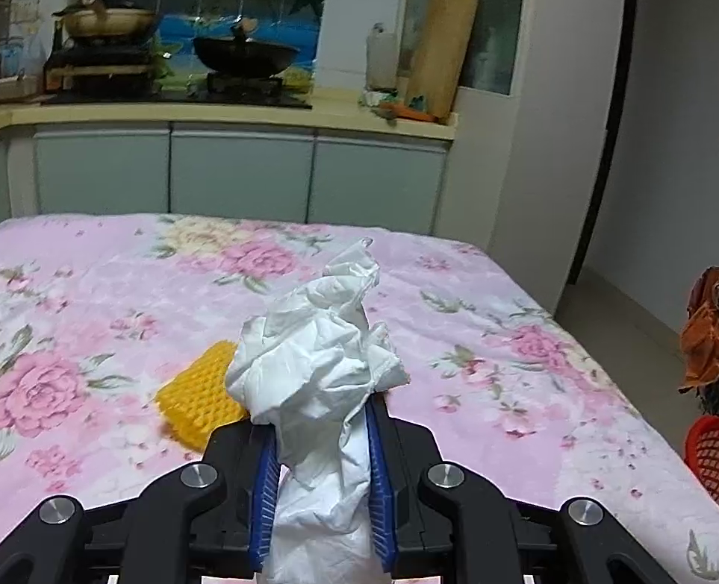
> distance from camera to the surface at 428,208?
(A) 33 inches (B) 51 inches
B
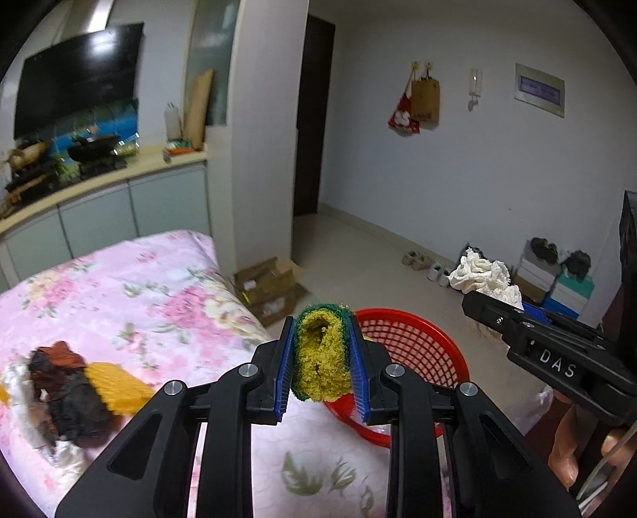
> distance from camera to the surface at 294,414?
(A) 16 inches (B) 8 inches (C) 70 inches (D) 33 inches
B
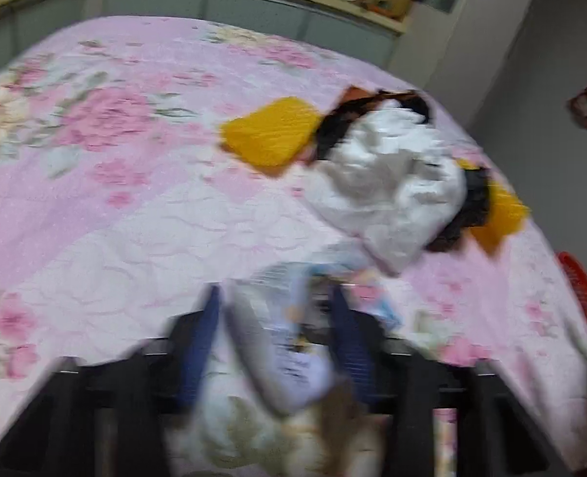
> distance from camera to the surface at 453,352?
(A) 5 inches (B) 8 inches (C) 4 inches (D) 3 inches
A
